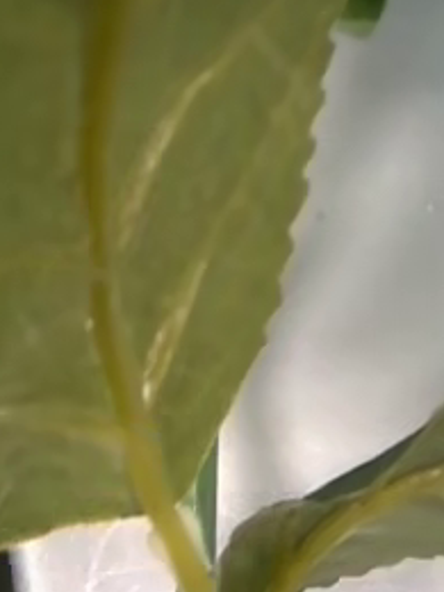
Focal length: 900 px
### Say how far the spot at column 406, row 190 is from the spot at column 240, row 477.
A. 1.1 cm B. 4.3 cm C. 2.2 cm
B. 4.3 cm

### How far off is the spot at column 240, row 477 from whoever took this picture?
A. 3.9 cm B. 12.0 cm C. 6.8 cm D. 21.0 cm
B. 12.0 cm

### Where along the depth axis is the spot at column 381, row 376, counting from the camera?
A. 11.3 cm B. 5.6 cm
A. 11.3 cm

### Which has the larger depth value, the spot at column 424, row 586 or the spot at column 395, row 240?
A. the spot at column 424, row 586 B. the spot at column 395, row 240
A. the spot at column 424, row 586

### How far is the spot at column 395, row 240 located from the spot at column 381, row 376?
1.8 cm

